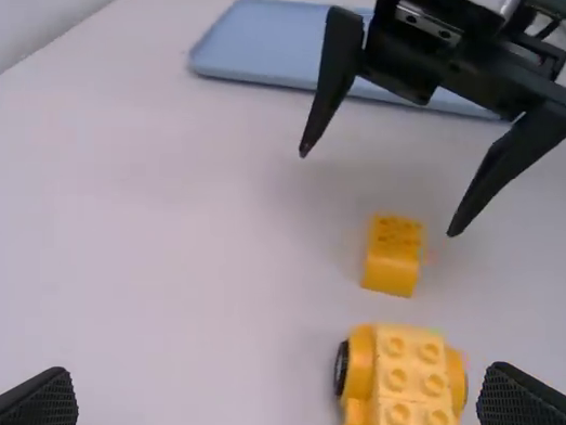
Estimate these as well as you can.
### Find the distance between point (17, 349) and the camera. Answer in meters. Just the number.
0.219

### Find the distance between point (537, 389) and the camera. Answer in meters. Just the number.
0.076

### Find the distance between point (180, 222) and the camera. Answer in meters. Just the number.
0.302

### Find the distance between point (528, 5) and the camera. Answer in meters. Just the number.
0.179

### Find the distance between point (434, 356) and the camera. Answer in meters. Just the number.
0.192

### Find the distance between point (505, 393) and the camera. Answer in meters. Just the number.
0.084

### Now find how far point (537, 389) is from point (180, 222). Answer in meters. Just the number.
0.257

